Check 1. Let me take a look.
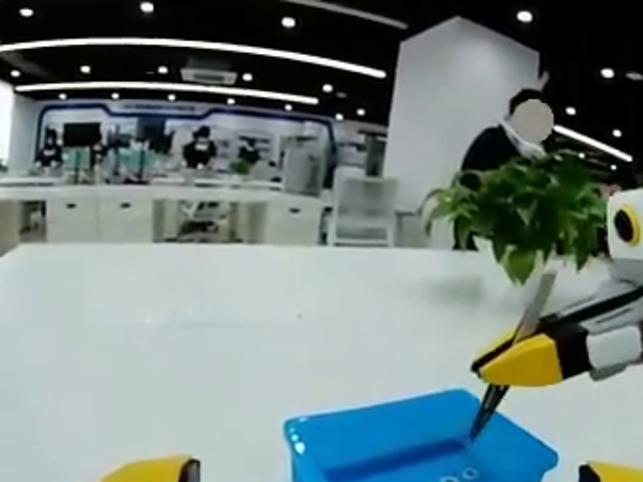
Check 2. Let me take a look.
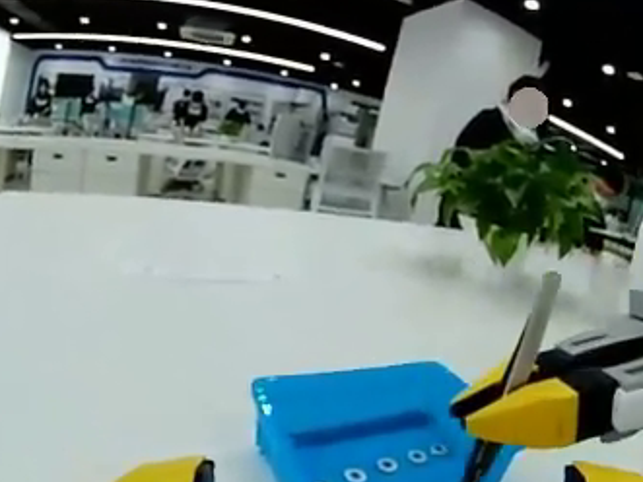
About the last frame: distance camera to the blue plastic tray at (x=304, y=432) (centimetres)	28.9
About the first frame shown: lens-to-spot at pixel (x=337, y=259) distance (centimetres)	108.2
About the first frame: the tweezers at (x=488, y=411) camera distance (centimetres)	23.2
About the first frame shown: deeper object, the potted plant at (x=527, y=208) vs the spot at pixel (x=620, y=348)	potted plant at (x=527, y=208)
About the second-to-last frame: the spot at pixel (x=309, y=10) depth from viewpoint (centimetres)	380.3
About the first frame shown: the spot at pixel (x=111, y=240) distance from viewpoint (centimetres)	243.9
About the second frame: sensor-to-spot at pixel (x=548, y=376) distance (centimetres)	16.6
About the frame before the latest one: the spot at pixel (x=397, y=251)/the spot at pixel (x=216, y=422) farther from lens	spot at pixel (x=397, y=251)
